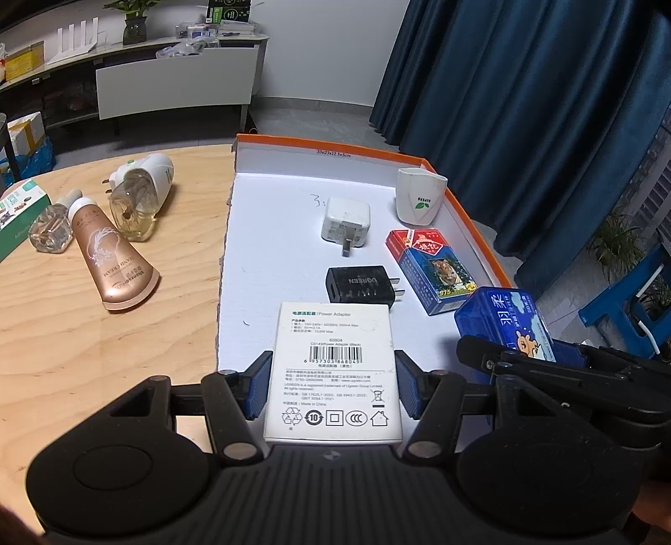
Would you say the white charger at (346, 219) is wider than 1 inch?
Yes
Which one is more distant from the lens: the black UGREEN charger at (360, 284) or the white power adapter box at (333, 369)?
The black UGREEN charger
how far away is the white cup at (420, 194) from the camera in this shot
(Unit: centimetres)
Around 29.3 centimetres
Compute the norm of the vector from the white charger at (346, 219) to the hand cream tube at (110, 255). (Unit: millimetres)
Around 195 millimetres
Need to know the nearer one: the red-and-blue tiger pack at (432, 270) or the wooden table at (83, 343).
The wooden table
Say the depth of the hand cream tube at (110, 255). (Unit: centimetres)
Around 19.2 centimetres
